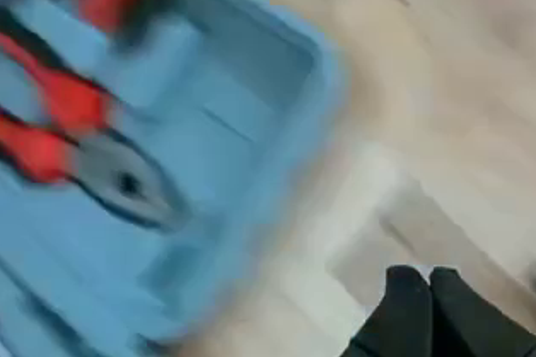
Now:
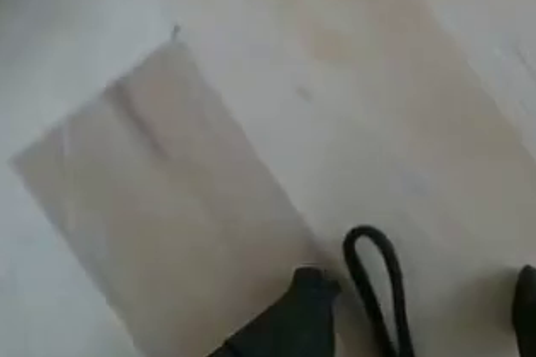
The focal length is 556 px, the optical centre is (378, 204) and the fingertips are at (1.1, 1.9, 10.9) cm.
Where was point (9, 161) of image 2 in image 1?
[324, 267]
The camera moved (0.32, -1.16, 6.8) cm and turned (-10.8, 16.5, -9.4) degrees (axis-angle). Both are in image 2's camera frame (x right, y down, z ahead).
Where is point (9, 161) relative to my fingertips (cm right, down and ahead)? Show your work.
In image 1: (324, 267)
Lens distortion: small
With the camera's turn undone = (324, 267) rotated by (10.8, -16.5, 9.4) degrees = (152, 138)
Shift in x = 152 - 9 = 143 px
Pixels from centre = 152 - 378 = -226 px
Depth = (focal length × move right - pixels from centre × move ahead) / shift = (556 × 0.32 - (-226) × 6.8) / 143 = (177.92 - (-1536.8)) / 143 = 1714.72 / 143 = 12.0 cm
Right of the camera = (x - centre x) × depth / focal length = (9 - 378) × 12.0 / 556 = -8.0 cm
Down from the camera = (y - centre y) × depth / focal length = (161 - 204) × 12.0 / 556 = -0.9 cm
Offset = (right, down, depth) - fingertips = (-8.0, -0.9, 12.0) - (1.1, 1.9, 10.9) = (-9.1, -2.8, 1.1) cm
Between the fingers? no
